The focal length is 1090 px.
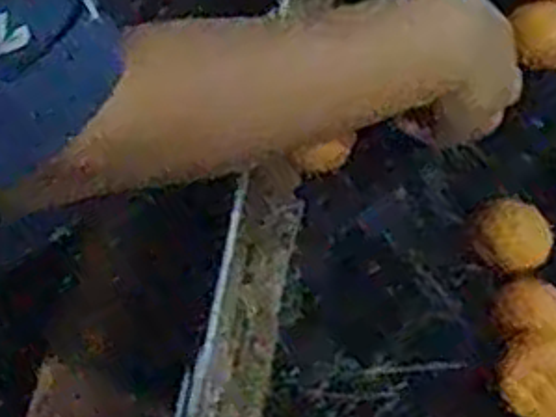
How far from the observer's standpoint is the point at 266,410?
0.65m

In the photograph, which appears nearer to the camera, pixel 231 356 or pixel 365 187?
pixel 231 356

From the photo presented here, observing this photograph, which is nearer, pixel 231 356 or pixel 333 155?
pixel 231 356

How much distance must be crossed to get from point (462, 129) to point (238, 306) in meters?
0.17

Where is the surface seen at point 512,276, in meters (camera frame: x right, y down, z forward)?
(0.144, 0.043, 0.711)

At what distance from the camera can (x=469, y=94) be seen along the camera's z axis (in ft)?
2.16

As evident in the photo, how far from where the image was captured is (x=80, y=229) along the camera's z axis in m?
0.78

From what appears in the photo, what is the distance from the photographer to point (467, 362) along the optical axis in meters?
0.68

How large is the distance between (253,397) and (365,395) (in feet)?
0.23

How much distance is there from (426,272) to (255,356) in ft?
0.41

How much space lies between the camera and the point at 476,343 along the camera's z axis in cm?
68.8

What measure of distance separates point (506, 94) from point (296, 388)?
8.65 inches

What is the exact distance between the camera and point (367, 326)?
0.69 metres

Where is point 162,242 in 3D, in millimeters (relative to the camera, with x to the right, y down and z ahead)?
(-84, 25, 795)

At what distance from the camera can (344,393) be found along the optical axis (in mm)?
671

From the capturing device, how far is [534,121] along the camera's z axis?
2.588 ft

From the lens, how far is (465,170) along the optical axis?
76.4 centimetres

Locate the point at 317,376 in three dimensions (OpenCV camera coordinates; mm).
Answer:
(23, 102, 673)

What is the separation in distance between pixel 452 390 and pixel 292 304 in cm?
10.7

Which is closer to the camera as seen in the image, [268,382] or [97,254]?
[268,382]

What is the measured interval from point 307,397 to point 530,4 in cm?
31.9
